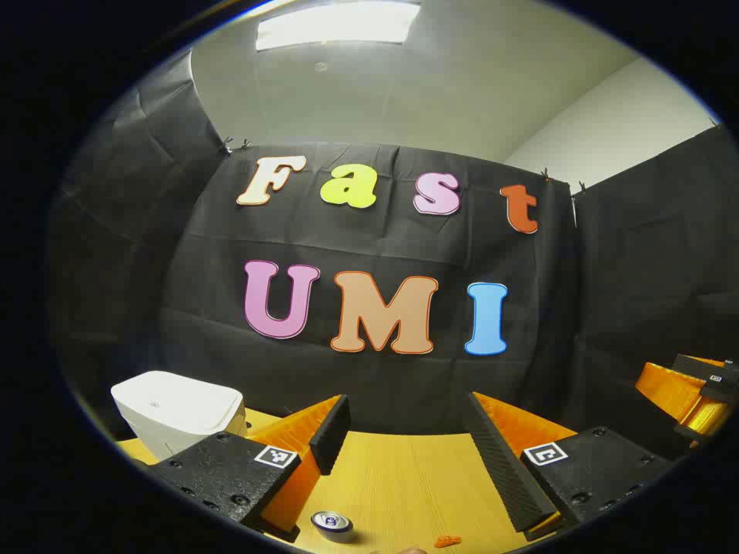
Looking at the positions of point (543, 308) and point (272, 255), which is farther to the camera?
point (272, 255)

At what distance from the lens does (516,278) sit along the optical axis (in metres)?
0.72

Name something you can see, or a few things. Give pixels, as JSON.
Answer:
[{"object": "white garbage bin", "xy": [178, 408]}, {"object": "counter", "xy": [407, 477]}, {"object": "small orange scrap", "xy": [447, 541]}, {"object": "pop can", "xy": [332, 525]}]

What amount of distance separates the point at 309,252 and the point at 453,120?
1.58 metres

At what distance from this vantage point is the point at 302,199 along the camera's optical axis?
88.5cm

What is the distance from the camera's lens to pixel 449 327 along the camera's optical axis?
75.3cm

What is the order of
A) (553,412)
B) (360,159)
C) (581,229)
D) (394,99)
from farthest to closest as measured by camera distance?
1. (394,99)
2. (360,159)
3. (581,229)
4. (553,412)

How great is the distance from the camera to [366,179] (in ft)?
2.91

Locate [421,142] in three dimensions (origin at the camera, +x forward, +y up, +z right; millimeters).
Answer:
(1733, 1291, 391)

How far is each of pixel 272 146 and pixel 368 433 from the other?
56.59 inches

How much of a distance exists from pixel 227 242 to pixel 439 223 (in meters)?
0.83

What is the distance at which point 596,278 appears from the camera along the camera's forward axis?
55.7 centimetres

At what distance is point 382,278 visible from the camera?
2.617ft

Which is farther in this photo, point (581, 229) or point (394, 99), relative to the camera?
point (394, 99)

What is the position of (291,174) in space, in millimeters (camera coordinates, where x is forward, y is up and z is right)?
(917, 488, -347)

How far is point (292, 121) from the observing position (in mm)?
1624

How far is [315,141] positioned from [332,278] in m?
0.75

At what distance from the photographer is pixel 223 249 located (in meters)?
0.86
